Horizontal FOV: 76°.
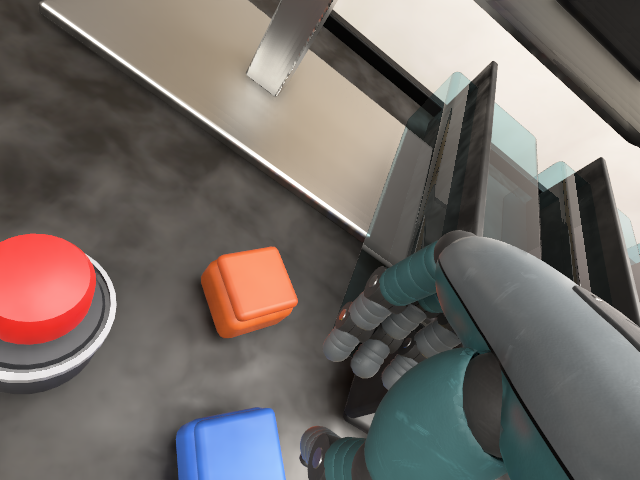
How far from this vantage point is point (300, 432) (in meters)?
0.302

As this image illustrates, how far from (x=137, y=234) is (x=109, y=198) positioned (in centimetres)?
3.5

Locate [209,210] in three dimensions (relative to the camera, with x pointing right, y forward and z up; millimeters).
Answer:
(-94, 352, 25)

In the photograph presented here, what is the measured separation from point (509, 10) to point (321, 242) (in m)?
0.244

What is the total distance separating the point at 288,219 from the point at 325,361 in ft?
0.443

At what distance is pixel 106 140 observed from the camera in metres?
0.333

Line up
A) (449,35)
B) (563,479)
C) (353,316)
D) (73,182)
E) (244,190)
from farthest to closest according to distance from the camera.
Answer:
(449,35) → (244,190) → (73,182) → (353,316) → (563,479)

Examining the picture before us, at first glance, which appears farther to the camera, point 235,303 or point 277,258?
point 277,258

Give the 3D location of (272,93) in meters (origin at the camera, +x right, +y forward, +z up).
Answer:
(-0.051, 0.440, 0.156)

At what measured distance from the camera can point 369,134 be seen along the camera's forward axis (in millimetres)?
503

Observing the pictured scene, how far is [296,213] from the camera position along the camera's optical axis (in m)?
0.401

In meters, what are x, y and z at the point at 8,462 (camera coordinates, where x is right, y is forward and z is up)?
(-0.163, 0.215, -0.116)

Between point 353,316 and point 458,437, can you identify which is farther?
point 353,316

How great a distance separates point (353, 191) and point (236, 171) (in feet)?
0.409

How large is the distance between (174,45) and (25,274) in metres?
0.305

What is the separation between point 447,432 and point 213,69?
412 millimetres

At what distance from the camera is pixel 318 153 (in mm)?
437

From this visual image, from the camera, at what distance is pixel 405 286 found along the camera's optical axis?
0.517ft

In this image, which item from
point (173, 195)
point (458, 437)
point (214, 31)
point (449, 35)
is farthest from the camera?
point (449, 35)

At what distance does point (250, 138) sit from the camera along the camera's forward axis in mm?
396

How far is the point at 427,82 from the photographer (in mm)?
1821

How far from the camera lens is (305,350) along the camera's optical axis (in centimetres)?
33.6

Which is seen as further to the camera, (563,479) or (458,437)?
(458,437)
